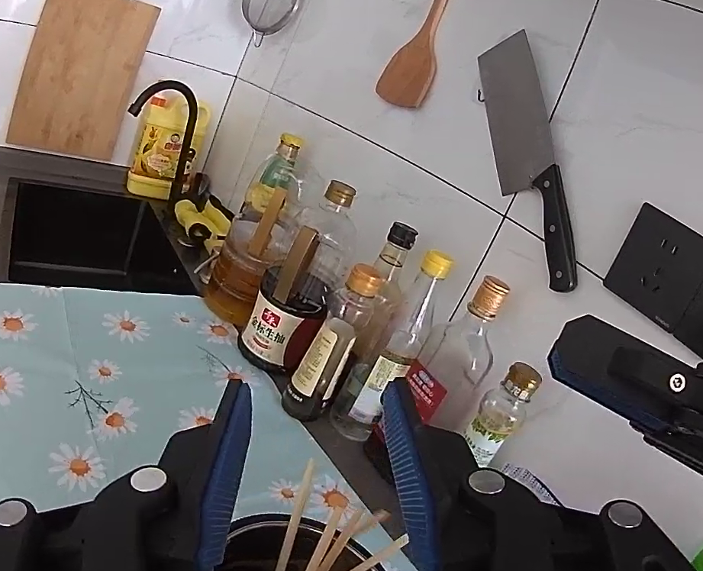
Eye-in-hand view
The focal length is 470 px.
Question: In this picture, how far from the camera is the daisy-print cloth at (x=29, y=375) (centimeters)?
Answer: approximately 40.1 cm

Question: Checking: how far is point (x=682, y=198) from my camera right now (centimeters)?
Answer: approximately 34.5 cm

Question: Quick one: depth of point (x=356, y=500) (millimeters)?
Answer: approximately 462 mm

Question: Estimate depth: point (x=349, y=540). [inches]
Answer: approximately 8.6 in

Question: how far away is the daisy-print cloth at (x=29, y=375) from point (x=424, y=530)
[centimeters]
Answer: approximately 47.8 cm

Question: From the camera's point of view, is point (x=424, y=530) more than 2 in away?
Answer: yes

